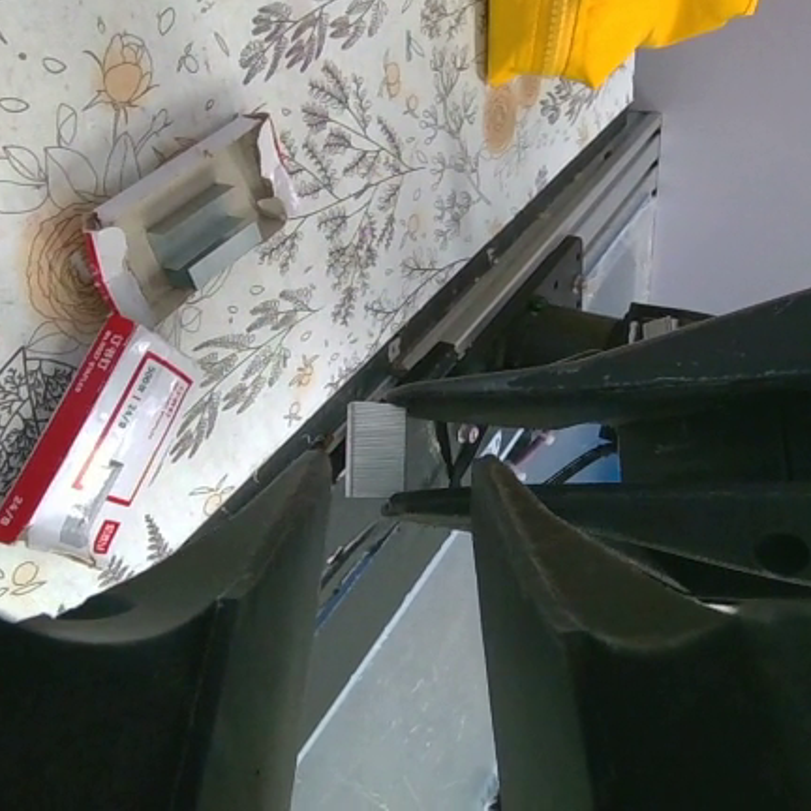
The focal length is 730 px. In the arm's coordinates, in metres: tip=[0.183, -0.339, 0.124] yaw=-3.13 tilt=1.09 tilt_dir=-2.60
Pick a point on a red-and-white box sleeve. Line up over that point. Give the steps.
Red-and-white box sleeve: at (98, 453)
Spot straight below the gripper: (49, 351)
Gap right in the image ~ -0.003 m
Gap up in the image ~ -0.026 m
Image right, in the arm's axes = (cos(yaw), sin(yaw)) = (cos(-3.13), sin(-3.13)) = (-1.000, -0.012)
Image up, in the arm's axes = (-sin(yaw), cos(yaw)) = (0.012, -1.000)
Move = gap right * image right + gap up * image up = -0.003 * (-1.000, -0.012) + (-0.026) * (0.012, -1.000) = (0.003, 0.026) m
New position = tip + move = (0.183, -0.339) + (0.003, 0.026) = (0.186, -0.313) m
Length of the move = sqrt(0.003**2 + 0.026**2) = 0.026 m
Lined up to begin with (within 0.02 m)? 0.026 >= 0.02, so no
